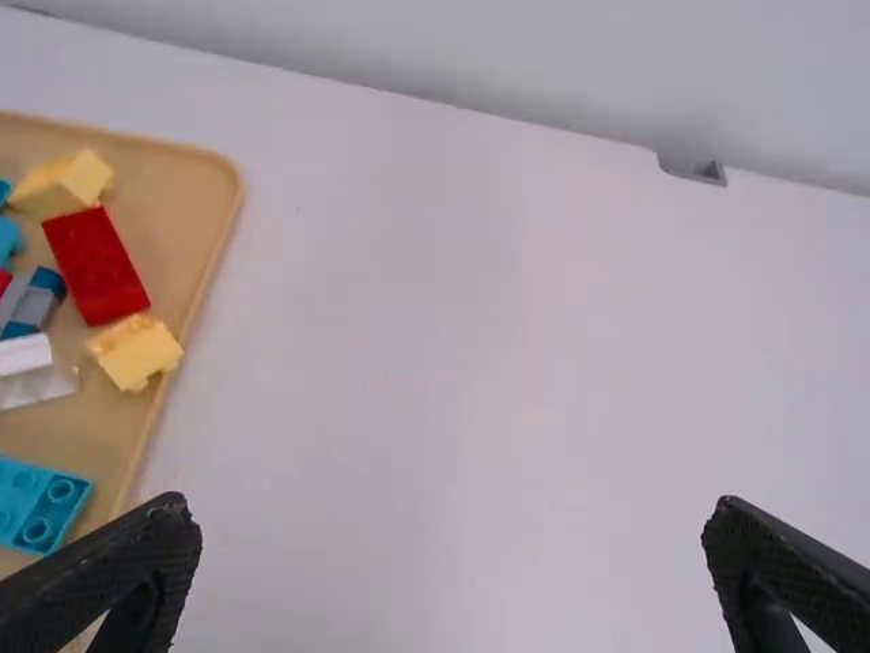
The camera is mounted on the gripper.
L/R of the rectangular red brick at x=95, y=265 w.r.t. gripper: Left.
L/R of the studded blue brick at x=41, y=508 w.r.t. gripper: Left.
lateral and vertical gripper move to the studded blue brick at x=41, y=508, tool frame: Left by 16.8 cm and down by 8.9 cm.
